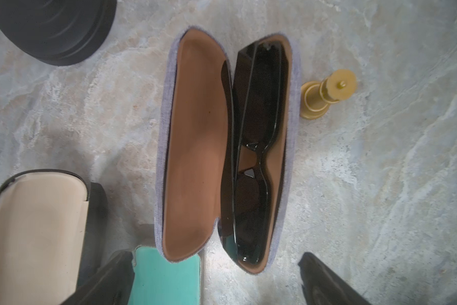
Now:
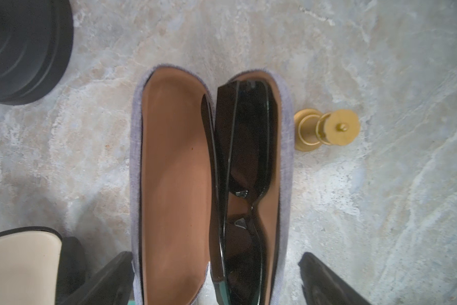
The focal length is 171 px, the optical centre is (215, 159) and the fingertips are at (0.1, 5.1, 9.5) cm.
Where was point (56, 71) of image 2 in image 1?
[98, 37]
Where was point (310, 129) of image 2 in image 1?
[314, 95]
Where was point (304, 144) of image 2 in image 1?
[309, 111]
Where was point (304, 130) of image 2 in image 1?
[310, 97]
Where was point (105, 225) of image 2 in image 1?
[125, 178]
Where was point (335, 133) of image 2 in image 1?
[335, 90]
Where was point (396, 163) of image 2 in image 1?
[391, 137]
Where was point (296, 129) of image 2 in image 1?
[303, 96]
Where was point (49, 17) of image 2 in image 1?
out of view
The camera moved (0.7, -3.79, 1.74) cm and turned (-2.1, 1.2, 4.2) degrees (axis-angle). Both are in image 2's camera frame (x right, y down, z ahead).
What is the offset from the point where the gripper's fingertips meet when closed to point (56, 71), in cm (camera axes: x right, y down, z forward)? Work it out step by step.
Match in image 1: (98, 37)
Lens distortion: small, but non-square pixels can throw off triangulation
Estimated depth ≈ 13.5 cm
Right of the camera ≈ -12.6 cm
Down from the camera ≈ -6.5 cm
From the fingertips = (right, down, depth) - fingertips = (-12.6, -6.5, 13.5) - (0.1, 5.1, 9.5) = (-12.7, -11.6, 4.0) cm
Would the fingertips close on that exact spot? no
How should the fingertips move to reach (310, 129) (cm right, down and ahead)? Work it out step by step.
Match in image 1: (314, 95)
Lens distortion: small
Without the rotation = (314, 95) rotated by (2.1, -1.2, -4.2) degrees = (306, 82)
Disparity in y = 82 - 129 = -47 px
Pixels from centre = 82 - 159 = -77 px
Depth = (focal length × move down - pixels from centre × move ahead) / disparity = (171 × (-3.79) - (-77) × 1.74) / (-47) = (-648.09 - (-133.98)) / (-47) = -514.11 / (-47) = 10.9 cm
Right of the camera = (x - centre x) × depth / focal length = (310 - 215) × 10.9 / 171 = 6.1 cm
Down from the camera = (y - centre y) × depth / focal length = (129 - 159) × 10.9 / 171 = -1.9 cm
From the fingertips = (right, down, depth) - fingertips = (6.1, -1.9, 10.9) - (0.1, 5.1, 9.5) = (6.0, -7.0, 1.4) cm
Would the fingertips close on that exact spot? no
